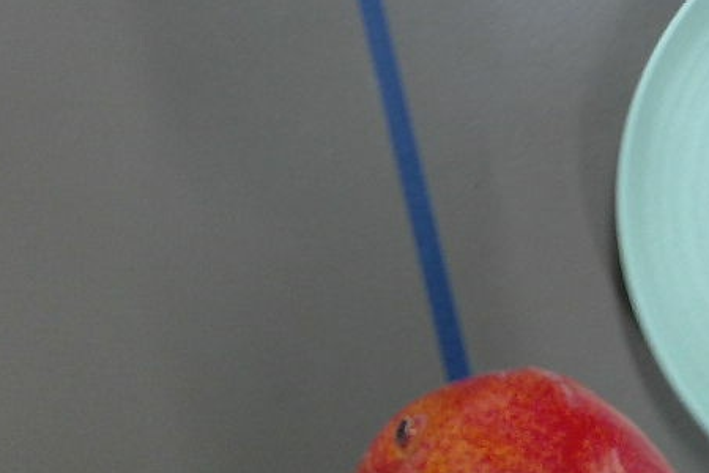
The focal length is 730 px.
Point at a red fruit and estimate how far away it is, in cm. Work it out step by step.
Pixel: (522, 442)
Edges: (374, 441), (649, 441)
Apparent span = 649 - 374 = 275 px
True span ≈ 5.7 cm
Distance from the camera = focal length * true span / apparent span = 730 * 5.7 / 275 = 15.1 cm
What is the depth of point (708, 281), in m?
0.281
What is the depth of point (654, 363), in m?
0.288
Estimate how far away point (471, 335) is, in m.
0.295
